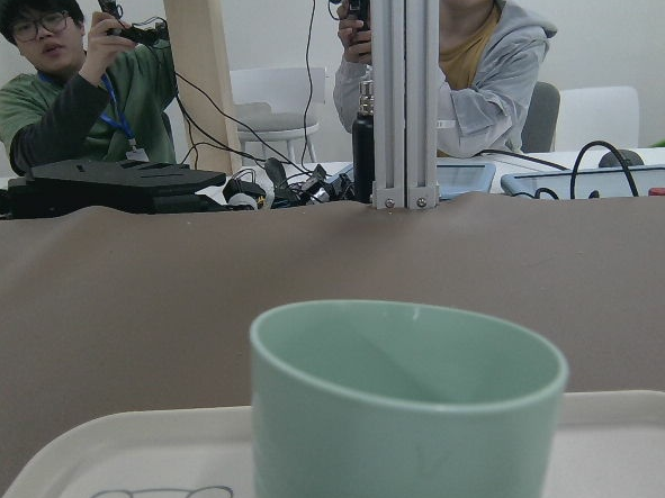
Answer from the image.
Between point (2, 213) and point (382, 473), what's the distance? Give it in centimetres. A rough figure will do. Just the number.
Answer:
84
Find the distance between point (503, 62) and the camera. Give it in centimetres. A rough figure will do. Just the number.
Answer:
117
For this image, determine the depth of point (403, 467). Give it in centimetres. A rough figure will do. Just the number.
Answer:
13
Work out how far point (244, 273) is from the camera's viewpoint. Give it in centimetres. A rough figure will do. Just the number.
Answer:
43
